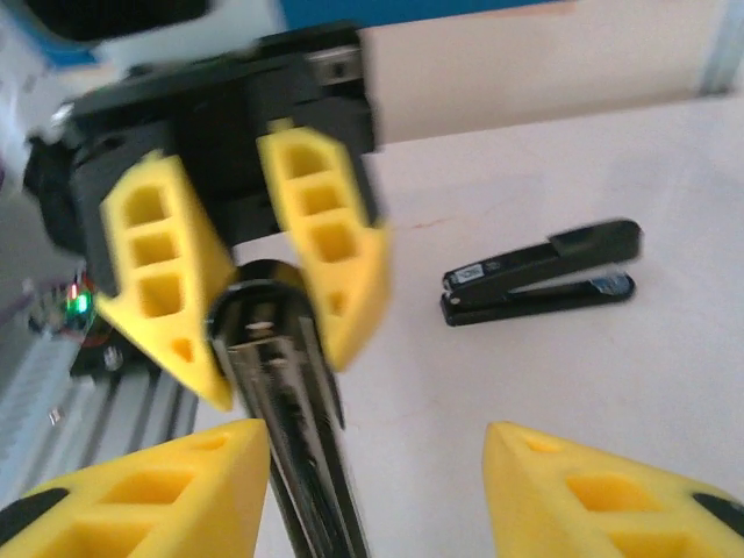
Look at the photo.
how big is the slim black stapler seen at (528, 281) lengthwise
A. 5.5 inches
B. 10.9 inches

A

